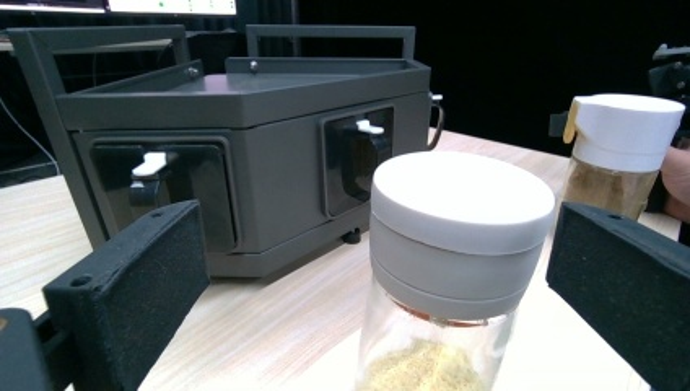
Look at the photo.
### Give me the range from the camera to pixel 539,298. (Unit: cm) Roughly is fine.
approx. 24cm

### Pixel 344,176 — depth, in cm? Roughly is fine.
approx. 27cm

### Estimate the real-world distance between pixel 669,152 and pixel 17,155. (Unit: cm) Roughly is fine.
approx. 239cm

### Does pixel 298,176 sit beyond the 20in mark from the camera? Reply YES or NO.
NO

